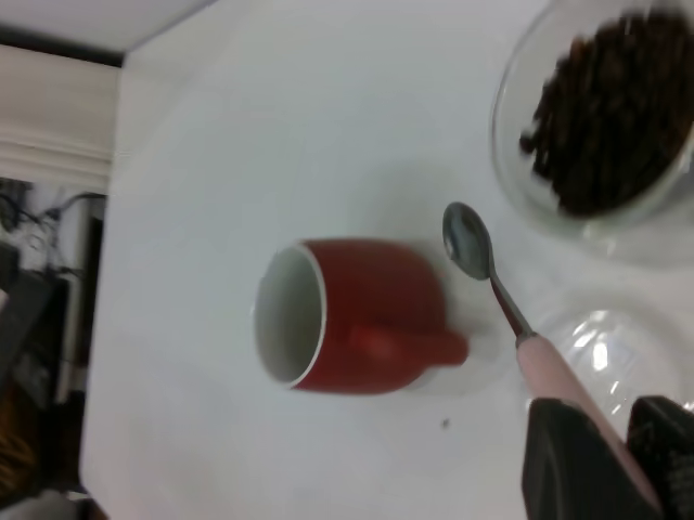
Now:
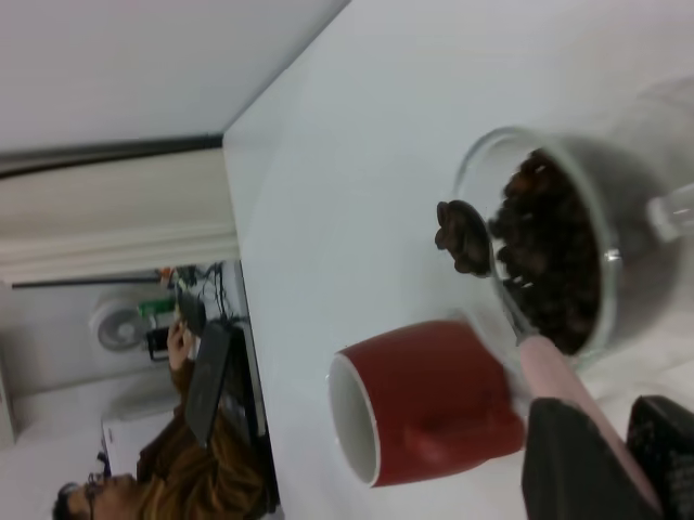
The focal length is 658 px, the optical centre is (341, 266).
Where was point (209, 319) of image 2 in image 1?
[27, 268]
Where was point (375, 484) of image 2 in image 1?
[298, 385]
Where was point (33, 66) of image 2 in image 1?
out of view
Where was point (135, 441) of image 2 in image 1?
out of view
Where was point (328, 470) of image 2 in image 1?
[164, 424]
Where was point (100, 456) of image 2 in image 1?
out of view
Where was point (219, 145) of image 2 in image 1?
[117, 65]
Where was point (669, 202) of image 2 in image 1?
out of view
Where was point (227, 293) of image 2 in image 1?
[60, 242]
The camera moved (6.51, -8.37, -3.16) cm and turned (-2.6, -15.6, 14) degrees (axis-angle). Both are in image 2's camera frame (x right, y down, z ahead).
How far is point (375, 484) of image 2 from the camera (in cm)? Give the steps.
Same point in image 1: (298, 385)
Lens distortion: small
Without the rotation = (298, 385) rotated by (2.6, 15.6, -14) degrees = (504, 342)
Shift in y = 342 − 484 = -142 px
Pixels from centre = 342 − 266 = 76 px
Depth = (focal length × move down − pixels from centre × move ahead) ÷ shift = (658 × (-8.37) − 76 × (-3.16)) ÷ (-142) = (-5507.46 − (-240.16)) ÷ (-142) = -5267.3 ÷ (-142) = 37.1 cm
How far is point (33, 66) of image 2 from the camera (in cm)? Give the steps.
Same point in image 1: out of view, so can't triangulate
Estimated depth ≈ 58.5 cm
